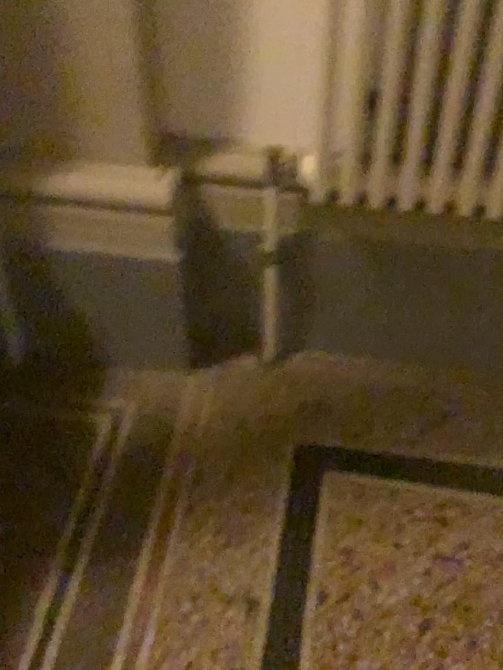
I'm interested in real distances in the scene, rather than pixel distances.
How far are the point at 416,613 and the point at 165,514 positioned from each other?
1.41 ft

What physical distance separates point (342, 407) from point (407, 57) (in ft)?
2.23

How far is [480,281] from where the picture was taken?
163 centimetres

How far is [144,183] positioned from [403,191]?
1.37ft

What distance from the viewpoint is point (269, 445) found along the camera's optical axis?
1.66 m

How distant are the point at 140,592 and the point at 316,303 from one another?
2.00ft

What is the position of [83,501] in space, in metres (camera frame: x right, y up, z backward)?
(-0.28, -0.28, -1.57)

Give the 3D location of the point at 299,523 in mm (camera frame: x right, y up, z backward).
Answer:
(79, -309, -1539)

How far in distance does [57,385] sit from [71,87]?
58cm

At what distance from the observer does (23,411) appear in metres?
1.69

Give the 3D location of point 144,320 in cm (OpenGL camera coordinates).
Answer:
(-19, 3, -169)

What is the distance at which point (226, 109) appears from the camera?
1.50 m

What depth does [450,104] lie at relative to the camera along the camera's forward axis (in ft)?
4.27

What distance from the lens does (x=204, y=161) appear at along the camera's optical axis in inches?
60.8

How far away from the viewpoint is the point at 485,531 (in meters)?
1.53

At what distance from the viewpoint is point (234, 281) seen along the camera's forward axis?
5.66ft

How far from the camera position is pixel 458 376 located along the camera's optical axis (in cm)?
174
